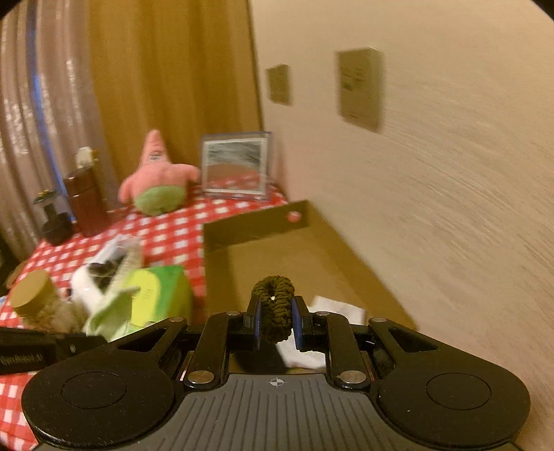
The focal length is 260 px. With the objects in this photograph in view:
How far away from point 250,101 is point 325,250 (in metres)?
0.541

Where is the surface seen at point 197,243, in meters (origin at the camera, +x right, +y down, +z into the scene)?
(-0.172, 0.007, 0.549)

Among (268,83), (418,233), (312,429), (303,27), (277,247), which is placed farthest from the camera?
(268,83)

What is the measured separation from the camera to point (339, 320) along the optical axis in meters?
0.096

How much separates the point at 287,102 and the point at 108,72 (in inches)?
22.46

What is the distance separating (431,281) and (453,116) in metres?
0.151

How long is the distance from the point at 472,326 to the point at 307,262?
31.2 cm

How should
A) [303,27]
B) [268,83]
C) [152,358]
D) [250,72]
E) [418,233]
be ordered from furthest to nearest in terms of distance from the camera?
1. [250,72]
2. [268,83]
3. [303,27]
4. [418,233]
5. [152,358]

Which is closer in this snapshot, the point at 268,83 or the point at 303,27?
the point at 303,27

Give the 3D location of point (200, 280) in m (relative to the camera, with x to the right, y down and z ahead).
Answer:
(-0.134, 0.072, 0.447)

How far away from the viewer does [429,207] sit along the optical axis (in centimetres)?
19.9

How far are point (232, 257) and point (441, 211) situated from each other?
37.9 centimetres

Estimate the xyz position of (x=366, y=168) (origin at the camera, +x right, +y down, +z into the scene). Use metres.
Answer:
(0.108, -0.085, 0.288)

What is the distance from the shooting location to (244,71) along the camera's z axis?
66.7 cm

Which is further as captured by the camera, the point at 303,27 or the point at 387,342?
the point at 303,27

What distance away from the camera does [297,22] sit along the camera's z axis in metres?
0.322

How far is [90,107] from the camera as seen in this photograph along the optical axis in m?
1.170

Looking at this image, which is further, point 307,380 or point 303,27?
point 303,27

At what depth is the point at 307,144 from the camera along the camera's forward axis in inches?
18.06

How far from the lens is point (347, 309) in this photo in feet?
1.118

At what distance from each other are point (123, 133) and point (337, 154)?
0.672 metres

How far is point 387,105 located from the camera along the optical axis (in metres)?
0.213

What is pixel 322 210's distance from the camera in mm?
466
